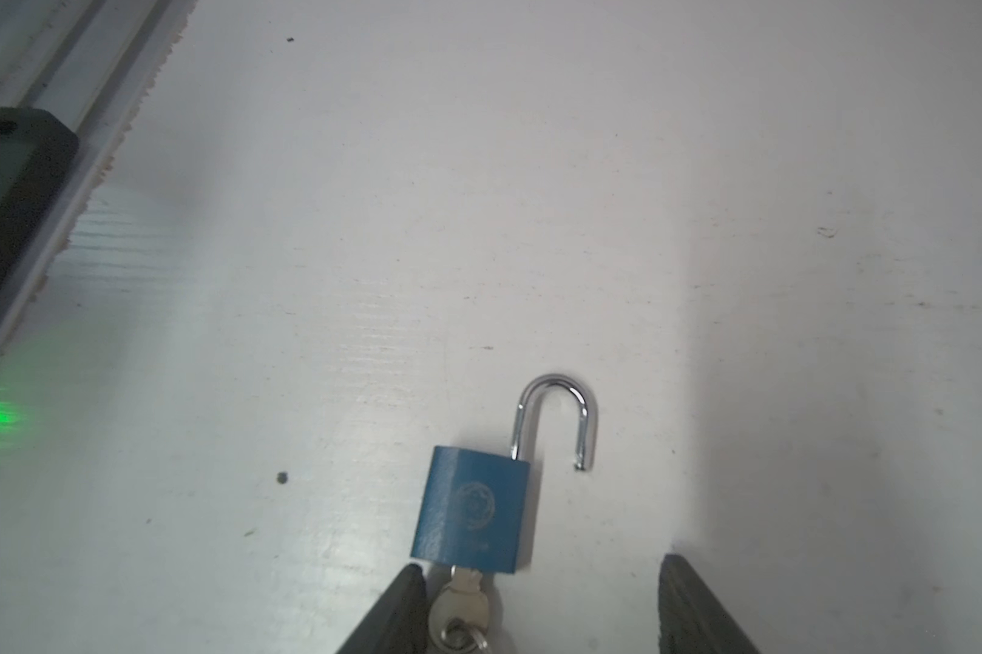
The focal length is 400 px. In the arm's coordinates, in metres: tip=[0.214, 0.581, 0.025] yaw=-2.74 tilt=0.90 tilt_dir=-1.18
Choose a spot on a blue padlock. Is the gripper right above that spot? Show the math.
Blue padlock: pixel (475, 516)
Spot straight below the gripper: (526, 590)
Error right in the picture ≈ -0.012 m
Error up in the picture ≈ 0.015 m
Picture right, in the arm's axes = (cos(yaw), sin(yaw)) = (cos(-2.74), sin(-2.74)) = (-0.920, -0.391)
Picture up, in the arm's axes = (-sin(yaw), cos(yaw)) = (0.391, -0.920)
Move = error right · picture right + error up · picture up = -0.012 · (-0.920, -0.391) + 0.015 · (0.391, -0.920) = (0.017, -0.009) m
Goal = tip + move = (0.214, 0.581) + (0.017, -0.009) = (0.231, 0.572) m
Length of the move = √(0.017² + (-0.009)²) = 0.019 m
Lined up (within 0.02 m)? 0.019 < 0.02, so yes
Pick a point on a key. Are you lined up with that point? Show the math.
Key: pixel (463, 604)
Spot straight below the gripper: (526, 590)
Error right in the picture ≈ -0.014 m
Error up in the picture ≈ -0.003 m
Picture right, in the arm's axes = (cos(yaw), sin(yaw)) = (cos(-2.74), sin(-2.74)) = (-0.920, -0.391)
Picture up, in the arm's axes = (-sin(yaw), cos(yaw)) = (0.391, -0.920)
Move = error right · picture right + error up · picture up = -0.014 · (-0.920, -0.391) + (-0.003) · (0.391, -0.920) = (0.012, 0.008) m
Goal = tip + move = (0.214, 0.581) + (0.012, 0.008) = (0.226, 0.589) m
Length of the move = √(0.012² + 0.008²) = 0.014 m
Lined up (within 0.02 m)? 0.014 < 0.02, so yes
